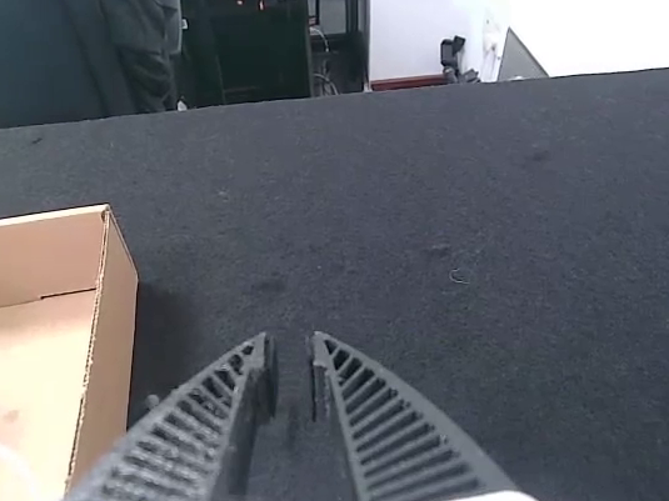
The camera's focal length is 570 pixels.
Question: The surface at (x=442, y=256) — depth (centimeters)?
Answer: 28.9 cm

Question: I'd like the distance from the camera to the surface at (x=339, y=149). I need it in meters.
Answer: 0.362 m

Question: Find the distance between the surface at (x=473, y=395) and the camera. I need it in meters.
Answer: 0.233 m

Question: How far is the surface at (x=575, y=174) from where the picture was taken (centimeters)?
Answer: 33.3 cm

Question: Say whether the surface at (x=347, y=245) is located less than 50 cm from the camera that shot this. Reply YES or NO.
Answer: YES

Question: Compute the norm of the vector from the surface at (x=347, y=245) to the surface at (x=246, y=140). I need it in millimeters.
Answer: 121 mm

